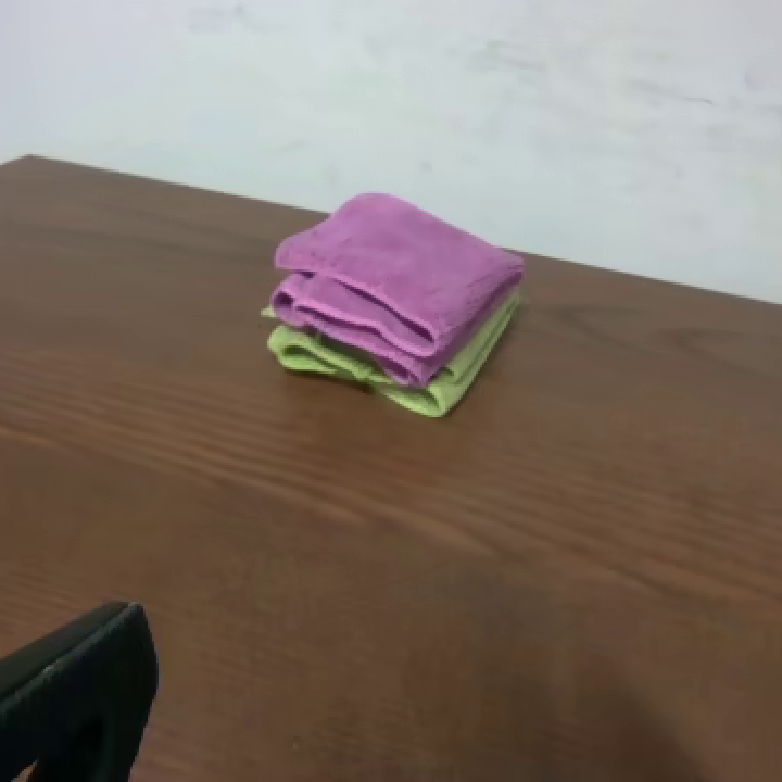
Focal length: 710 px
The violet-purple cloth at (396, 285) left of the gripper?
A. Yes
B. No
A.

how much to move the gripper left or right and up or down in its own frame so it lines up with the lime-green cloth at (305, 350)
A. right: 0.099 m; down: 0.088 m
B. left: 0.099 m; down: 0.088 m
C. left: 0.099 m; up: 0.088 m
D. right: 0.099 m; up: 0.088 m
B.

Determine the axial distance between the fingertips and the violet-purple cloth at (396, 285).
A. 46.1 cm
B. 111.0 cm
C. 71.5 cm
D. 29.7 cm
D.

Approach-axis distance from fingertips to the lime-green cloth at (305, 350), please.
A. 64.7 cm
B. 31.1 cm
B.

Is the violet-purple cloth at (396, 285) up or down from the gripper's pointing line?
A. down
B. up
A.

